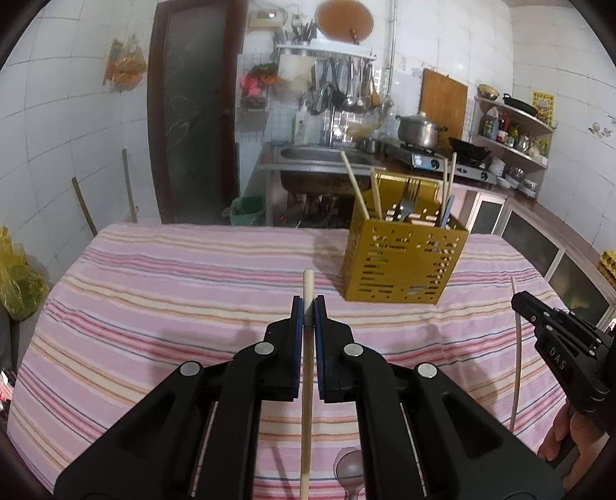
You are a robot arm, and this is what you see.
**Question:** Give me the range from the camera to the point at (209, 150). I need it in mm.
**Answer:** 1375 mm

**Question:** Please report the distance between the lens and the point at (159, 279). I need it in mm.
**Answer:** 307 mm

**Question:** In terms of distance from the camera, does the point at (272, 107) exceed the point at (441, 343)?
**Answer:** yes

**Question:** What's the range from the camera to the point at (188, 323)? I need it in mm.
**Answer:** 256 mm

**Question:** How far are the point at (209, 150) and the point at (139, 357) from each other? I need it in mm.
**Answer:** 1465 mm

